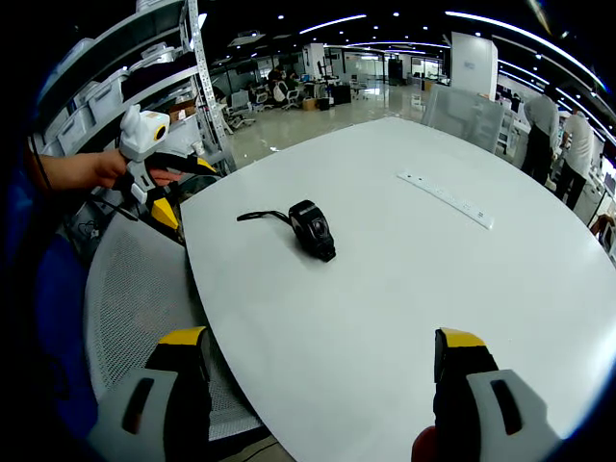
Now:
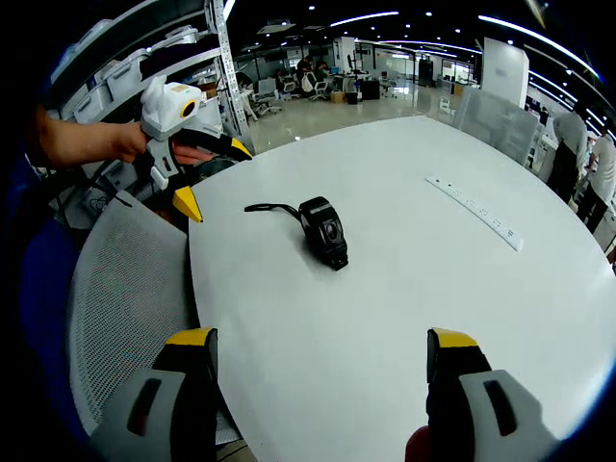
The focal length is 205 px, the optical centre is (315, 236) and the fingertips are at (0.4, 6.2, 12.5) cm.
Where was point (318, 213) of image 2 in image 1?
[306, 213]
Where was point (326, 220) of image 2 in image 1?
[314, 219]
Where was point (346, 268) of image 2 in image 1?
[335, 259]
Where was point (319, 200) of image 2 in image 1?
[305, 203]
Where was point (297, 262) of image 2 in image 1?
[291, 259]
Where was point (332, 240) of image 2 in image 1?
[320, 235]
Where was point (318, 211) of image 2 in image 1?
[306, 212]
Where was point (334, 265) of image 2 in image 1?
[324, 257]
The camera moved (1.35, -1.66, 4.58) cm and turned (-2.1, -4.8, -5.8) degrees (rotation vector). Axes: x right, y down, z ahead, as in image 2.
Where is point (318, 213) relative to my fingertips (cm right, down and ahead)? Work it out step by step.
Same point in image 1: (306, 213)
Lens distortion: small
With the camera's turn undone = (306, 213) rotated by (2.1, 4.8, 5.8) degrees = (326, 205)
Parallax in x = 326 - 318 = 8 px, too small to triangulate
Depth by eye ≈ 28.7 cm
Right of the camera = (x - centre x) · depth / focal length = (318 - 315) · 28.7 / 205 = 0.4 cm
Down from the camera = (y - centre y) · depth / focal length = (213 - 236) · 28.7 / 205 = -3.2 cm
Offset = (right, down, depth) - fingertips = (0.4, -3.2, 28.7) - (0.4, 6.2, 12.5) = (0.0, -9.4, 16.2) cm
Would the fingertips close on that exact spot? no
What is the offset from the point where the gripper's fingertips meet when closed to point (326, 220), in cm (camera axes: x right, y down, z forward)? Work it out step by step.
Same point in image 1: (314, 219)
Lens distortion: small
With the camera's turn undone = (314, 219) rotated by (2.1, 4.8, 5.8) degrees = (333, 212)
Parallax in y = 212 - 220 = -8 px, too small to triangulate
Depth by eye ≈ 28.6 cm
Right of the camera = (x - centre x) · depth / focal length = (326 - 315) · 28.6 / 205 = 1.5 cm
Down from the camera = (y - centre y) · depth / focal length = (220 - 236) · 28.6 / 205 = -2.2 cm
Offset = (right, down, depth) - fingertips = (1.5, -2.2, 28.6) - (0.4, 6.2, 12.5) = (1.1, -8.4, 16.1) cm
Would the fingertips close on that exact spot? no
